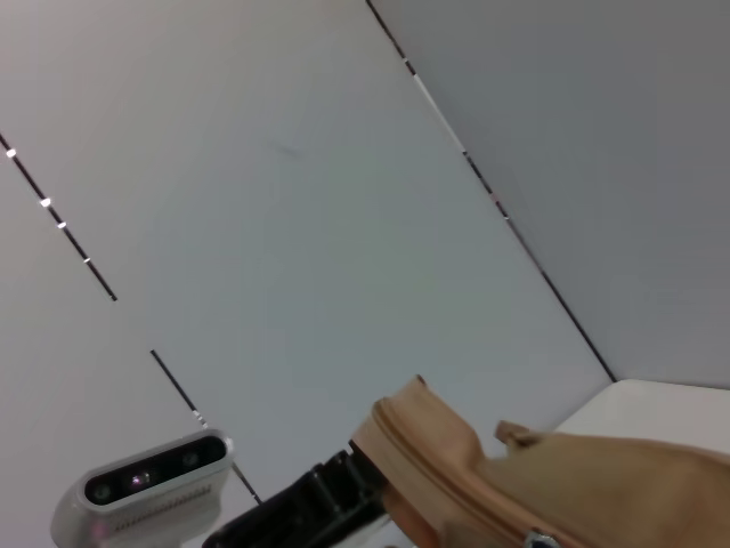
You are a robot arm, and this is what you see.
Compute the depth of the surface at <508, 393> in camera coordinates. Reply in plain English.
Judging by eye, the surface at <508, 393> is 31.3 in from the camera.
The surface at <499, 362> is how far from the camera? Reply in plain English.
The camera sees the surface at <499, 362> at a depth of 31.3 in.
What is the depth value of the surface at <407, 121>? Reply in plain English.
Judging by eye, the surface at <407, 121> is 30.6 in from the camera.
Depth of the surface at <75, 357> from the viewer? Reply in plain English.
The surface at <75, 357> appears at a camera distance of 27.3 in.
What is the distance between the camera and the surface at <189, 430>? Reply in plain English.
The depth at the surface at <189, 430> is 28.2 in.
